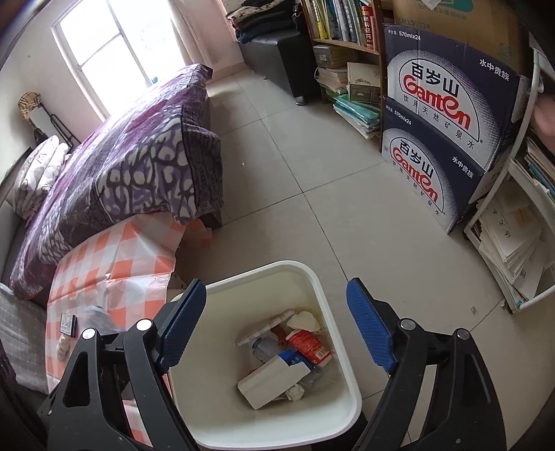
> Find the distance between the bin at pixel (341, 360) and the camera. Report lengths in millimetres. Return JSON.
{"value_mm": 183}
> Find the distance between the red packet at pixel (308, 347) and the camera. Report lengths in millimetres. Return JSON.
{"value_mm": 369}
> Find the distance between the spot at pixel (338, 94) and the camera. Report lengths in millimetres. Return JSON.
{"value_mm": 760}
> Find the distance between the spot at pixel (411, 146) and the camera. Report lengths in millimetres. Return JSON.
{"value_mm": 478}
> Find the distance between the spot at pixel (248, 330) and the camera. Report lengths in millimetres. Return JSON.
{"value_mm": 401}
